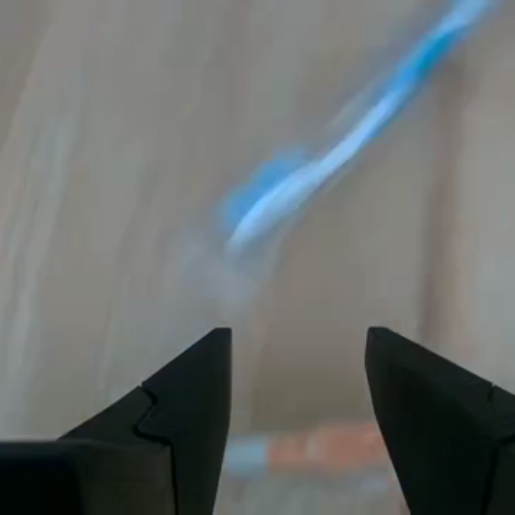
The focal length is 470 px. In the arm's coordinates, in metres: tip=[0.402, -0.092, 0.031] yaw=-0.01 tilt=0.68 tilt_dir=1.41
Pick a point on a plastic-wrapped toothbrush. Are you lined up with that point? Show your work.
Plastic-wrapped toothbrush: at (289, 178)
Going straight down, the gripper lands at: (275, 359)
Gap right in the picture ≈ 0.005 m
Gap up in the picture ≈ 0.059 m
Picture right, in the arm's axes = (cos(yaw), sin(yaw)) = (cos(-0.01), sin(-0.01)) = (1.000, -0.010)
Picture up, in the arm's axes = (-sin(yaw), cos(yaw)) = (0.010, 1.000)
Move = gap right × picture right + gap up × picture up = 0.005 × (1.000, -0.010) + 0.059 × (0.010, 1.000) = (0.006, 0.059) m
Target = tip + move = (0.402, -0.092) + (0.006, 0.059) = (0.408, -0.033) m
Distance to move = √(0.006² + 0.059²) = 0.059 m
Lined up (within 0.02 m)? 0.059 ≥ 0.02, so no
